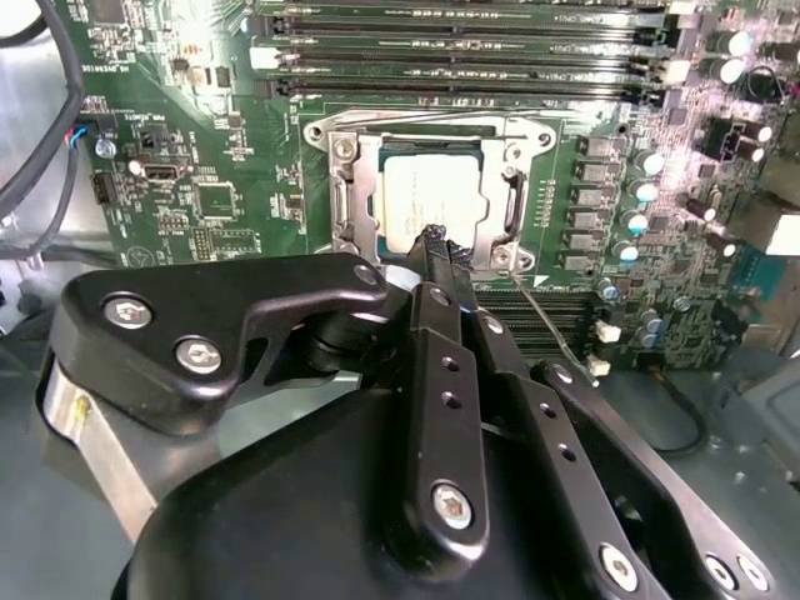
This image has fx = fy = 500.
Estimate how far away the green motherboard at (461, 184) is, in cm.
21.4
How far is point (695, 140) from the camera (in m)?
0.204
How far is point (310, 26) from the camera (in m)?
0.179
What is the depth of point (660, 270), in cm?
23.5
